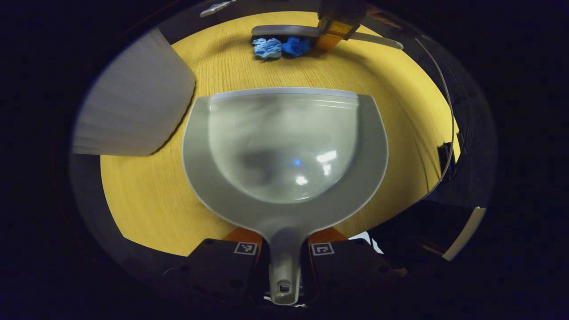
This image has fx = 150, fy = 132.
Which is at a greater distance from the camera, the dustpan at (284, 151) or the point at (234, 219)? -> The dustpan at (284, 151).
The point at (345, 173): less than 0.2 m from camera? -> yes
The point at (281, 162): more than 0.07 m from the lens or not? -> yes
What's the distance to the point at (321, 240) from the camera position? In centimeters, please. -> About 8.2 cm from the camera.
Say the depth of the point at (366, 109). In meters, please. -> The camera is 0.121 m from the point at (366, 109).
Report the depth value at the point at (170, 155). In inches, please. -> Maybe 5.3 in.
